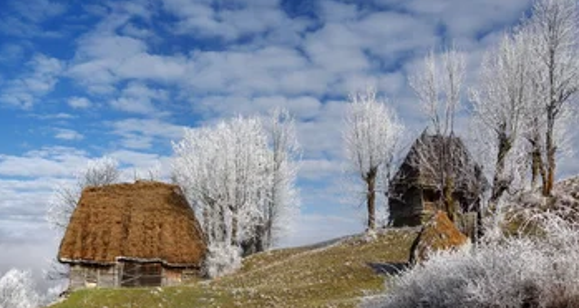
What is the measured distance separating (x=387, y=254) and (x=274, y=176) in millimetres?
24174

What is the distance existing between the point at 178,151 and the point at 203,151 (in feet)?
16.6

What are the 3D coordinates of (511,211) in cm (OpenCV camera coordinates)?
(1241, 330, 2870)

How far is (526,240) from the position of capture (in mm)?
6990

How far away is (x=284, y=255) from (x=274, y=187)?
37.1 ft

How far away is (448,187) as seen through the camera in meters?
32.2

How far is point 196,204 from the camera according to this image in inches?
2051

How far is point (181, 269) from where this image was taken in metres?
38.9

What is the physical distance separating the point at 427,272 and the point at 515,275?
1.54 metres

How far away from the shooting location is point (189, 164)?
50.4 m

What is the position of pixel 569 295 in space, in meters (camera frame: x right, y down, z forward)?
(3.43, 1.76, 6.24)

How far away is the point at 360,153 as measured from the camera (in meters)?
45.0

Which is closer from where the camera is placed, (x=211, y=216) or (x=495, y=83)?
(x=495, y=83)

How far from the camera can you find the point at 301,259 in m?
38.7

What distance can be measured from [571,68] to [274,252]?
2932cm

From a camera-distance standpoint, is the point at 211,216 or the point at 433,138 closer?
the point at 433,138

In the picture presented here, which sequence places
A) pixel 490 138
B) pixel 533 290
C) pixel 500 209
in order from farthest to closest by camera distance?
pixel 490 138, pixel 500 209, pixel 533 290

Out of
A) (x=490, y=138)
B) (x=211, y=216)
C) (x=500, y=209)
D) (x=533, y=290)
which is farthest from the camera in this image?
(x=211, y=216)

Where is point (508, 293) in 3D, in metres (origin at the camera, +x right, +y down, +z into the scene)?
(2.79, 1.81, 6.45)

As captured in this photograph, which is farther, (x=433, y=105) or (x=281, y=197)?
(x=281, y=197)

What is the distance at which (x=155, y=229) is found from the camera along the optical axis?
39352 mm

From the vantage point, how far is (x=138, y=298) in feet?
80.5

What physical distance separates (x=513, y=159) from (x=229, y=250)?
74.3 feet
